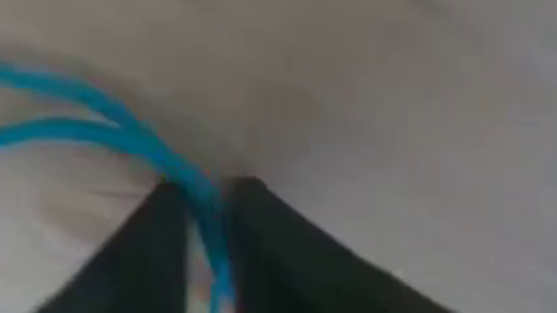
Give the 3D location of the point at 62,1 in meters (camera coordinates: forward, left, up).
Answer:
(0.084, 0.029, 0.021)

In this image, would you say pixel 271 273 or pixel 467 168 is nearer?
pixel 271 273

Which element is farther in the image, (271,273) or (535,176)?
(535,176)

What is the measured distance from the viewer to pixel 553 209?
4.41 inches

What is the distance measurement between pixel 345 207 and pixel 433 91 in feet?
0.07

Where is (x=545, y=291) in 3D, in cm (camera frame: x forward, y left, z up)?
(12.1, -4.2, -2.1)

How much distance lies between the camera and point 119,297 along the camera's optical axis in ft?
0.21

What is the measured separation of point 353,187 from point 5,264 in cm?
5.7

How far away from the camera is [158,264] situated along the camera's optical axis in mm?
74

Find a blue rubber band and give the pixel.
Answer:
(187, 183)

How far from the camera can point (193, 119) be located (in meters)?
0.10

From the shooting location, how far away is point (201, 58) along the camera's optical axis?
91mm

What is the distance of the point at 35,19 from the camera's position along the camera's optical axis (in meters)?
0.09

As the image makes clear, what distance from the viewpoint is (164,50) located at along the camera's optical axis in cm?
9.0

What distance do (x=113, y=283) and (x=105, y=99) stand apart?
0.03 m

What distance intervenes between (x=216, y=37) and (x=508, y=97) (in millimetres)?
42

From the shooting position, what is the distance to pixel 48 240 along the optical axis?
0.10 m

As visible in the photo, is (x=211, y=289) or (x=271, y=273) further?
(x=211, y=289)
